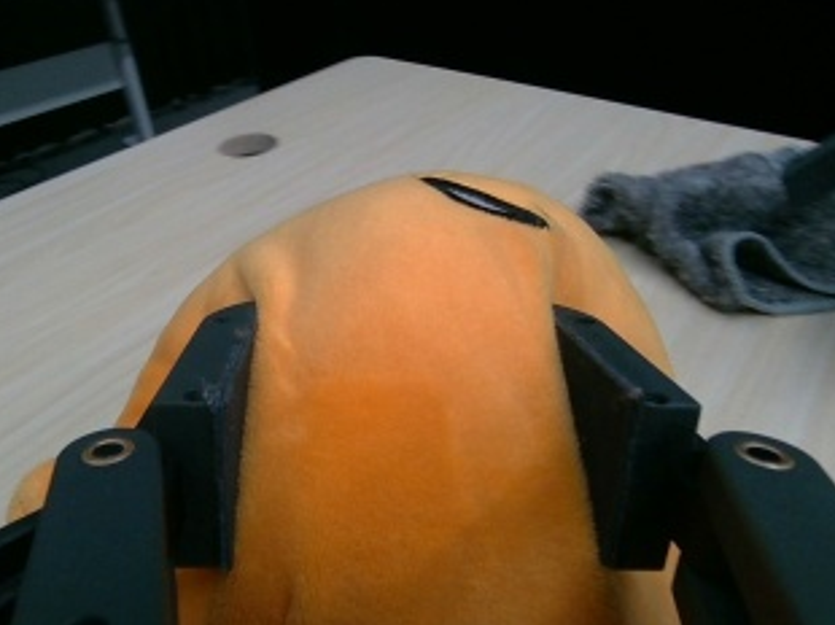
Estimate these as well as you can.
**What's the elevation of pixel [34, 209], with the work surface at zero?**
Roughly 0 millimetres

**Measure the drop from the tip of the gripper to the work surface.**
Roughly 121 millimetres

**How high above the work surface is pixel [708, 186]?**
Roughly 39 millimetres

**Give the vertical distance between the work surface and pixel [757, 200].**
Roughly 35 millimetres

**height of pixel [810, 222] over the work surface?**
Roughly 28 millimetres

